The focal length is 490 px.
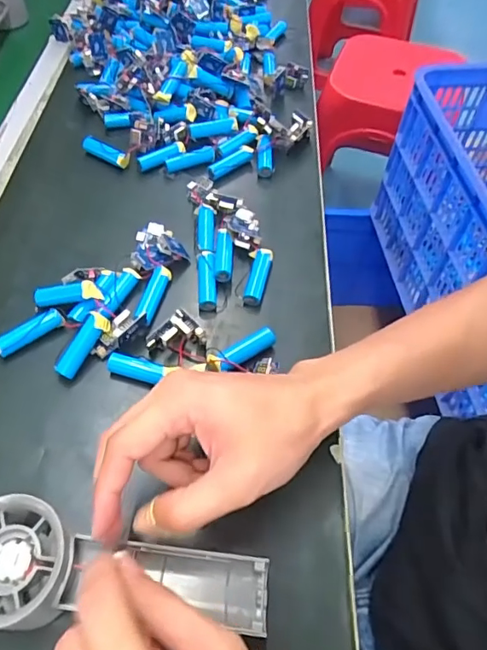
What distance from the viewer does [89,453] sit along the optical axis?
0.33 meters

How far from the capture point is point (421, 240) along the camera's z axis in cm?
82.6

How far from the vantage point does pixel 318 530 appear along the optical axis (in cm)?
31.6

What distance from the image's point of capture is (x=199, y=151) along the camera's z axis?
464 millimetres

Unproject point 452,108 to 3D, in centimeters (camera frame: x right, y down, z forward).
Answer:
(35.5, -37.3, 84.1)

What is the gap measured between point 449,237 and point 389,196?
20.9cm

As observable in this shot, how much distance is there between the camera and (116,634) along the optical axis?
0.20 m

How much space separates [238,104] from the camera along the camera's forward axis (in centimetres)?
51.7

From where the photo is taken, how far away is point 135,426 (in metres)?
0.24

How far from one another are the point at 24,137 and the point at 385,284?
86.4 centimetres

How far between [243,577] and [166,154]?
1.185ft

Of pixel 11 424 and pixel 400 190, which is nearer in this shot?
pixel 11 424

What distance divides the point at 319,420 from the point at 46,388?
0.20 metres

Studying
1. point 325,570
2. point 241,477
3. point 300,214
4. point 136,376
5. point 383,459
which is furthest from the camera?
point 383,459

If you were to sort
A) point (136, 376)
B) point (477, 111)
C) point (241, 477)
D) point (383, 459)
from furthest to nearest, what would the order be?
1. point (477, 111)
2. point (383, 459)
3. point (136, 376)
4. point (241, 477)

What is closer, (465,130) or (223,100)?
(223,100)

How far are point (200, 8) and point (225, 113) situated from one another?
177mm

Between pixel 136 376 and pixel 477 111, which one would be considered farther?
pixel 477 111

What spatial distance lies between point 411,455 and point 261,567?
276 millimetres

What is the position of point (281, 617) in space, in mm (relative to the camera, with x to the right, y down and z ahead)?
(20, 163, 296)

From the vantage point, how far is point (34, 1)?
39.48 inches

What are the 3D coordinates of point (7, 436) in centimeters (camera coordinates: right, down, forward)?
(-16.3, 7.5, 33.3)

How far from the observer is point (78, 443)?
33.4cm
